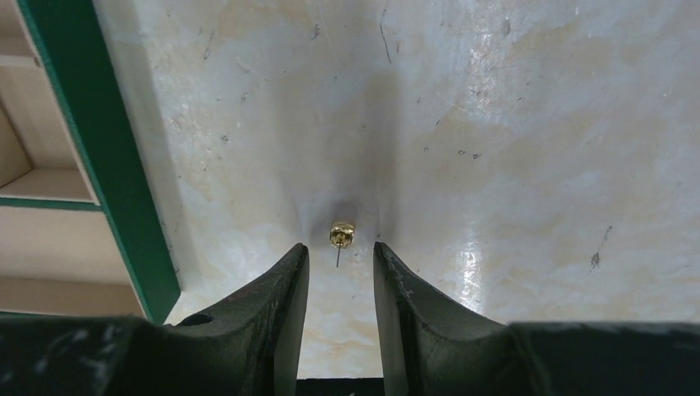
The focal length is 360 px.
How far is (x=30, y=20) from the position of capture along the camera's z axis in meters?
0.091

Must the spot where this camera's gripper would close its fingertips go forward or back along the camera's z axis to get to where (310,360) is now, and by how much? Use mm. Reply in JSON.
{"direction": "forward", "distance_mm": 55}

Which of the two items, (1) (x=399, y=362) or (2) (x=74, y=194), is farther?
(2) (x=74, y=194)

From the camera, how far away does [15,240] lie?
16.3cm

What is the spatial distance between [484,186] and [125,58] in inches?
5.25

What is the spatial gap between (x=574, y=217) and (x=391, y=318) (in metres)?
0.096

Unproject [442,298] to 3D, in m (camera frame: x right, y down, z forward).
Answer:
(0.023, 0.025, 0.089)

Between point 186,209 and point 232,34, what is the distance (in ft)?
0.248

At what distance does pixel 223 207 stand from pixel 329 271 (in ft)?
0.181

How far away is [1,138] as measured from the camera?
0.124 meters

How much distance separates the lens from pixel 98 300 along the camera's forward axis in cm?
16.8

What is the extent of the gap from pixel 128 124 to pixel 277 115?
0.181 ft

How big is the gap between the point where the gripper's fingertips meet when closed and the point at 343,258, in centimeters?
1.2

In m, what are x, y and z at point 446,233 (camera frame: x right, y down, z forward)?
(0.040, 0.014, 0.148)

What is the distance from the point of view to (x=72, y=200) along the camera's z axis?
0.123 m

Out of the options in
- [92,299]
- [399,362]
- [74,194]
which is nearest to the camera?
[399,362]

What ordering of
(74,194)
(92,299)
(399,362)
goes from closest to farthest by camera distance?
(399,362)
(74,194)
(92,299)

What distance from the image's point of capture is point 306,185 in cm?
14.0

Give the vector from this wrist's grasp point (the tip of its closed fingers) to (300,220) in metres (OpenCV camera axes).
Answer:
(-0.017, -0.012, 0.001)

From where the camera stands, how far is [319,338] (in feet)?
0.631

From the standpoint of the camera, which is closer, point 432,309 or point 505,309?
point 432,309

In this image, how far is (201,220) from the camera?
0.153m

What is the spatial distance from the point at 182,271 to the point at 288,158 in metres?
0.085

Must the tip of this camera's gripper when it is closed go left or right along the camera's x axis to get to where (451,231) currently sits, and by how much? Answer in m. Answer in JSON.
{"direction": "right", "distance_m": 0.046}

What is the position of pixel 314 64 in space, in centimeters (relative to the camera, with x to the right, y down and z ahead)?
(-1.1, -4.4, 11.5)

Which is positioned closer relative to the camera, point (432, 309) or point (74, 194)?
point (432, 309)

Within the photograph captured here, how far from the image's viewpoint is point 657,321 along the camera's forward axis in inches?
6.63
